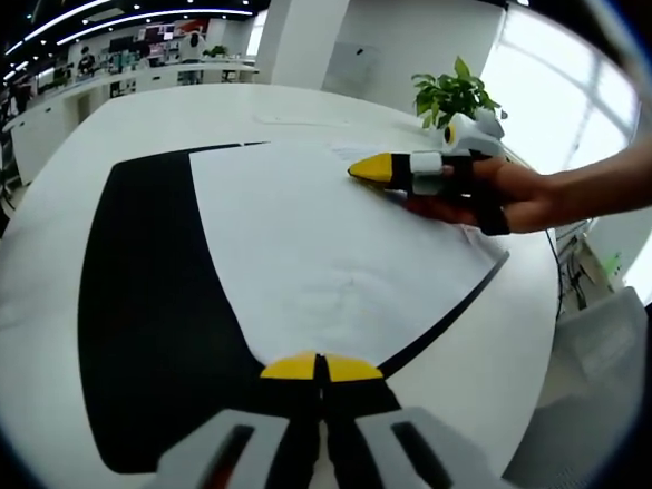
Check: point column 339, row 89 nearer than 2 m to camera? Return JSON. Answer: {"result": false}
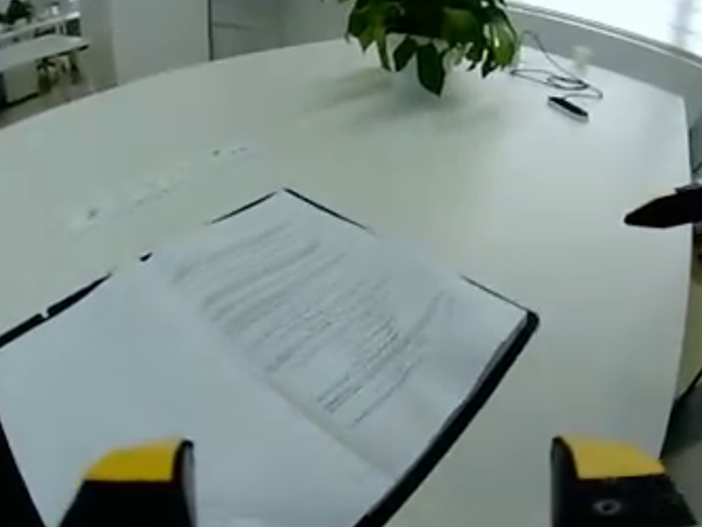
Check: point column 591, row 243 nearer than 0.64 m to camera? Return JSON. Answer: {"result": true}
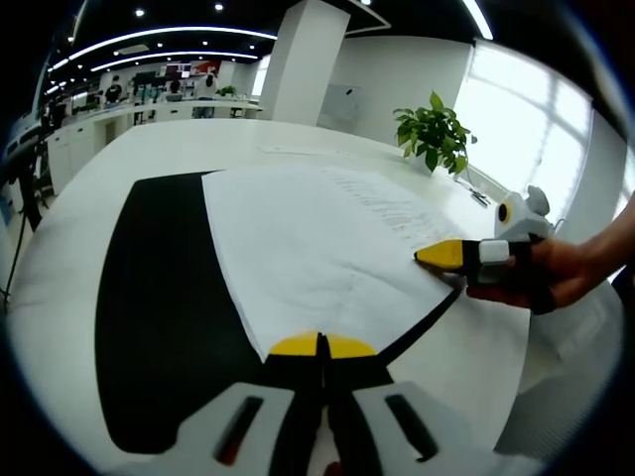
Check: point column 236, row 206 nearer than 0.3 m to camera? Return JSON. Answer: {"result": true}
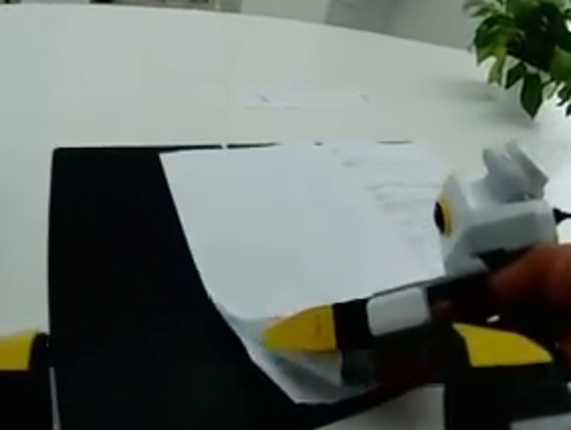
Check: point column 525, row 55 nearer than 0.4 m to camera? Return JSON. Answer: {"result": false}
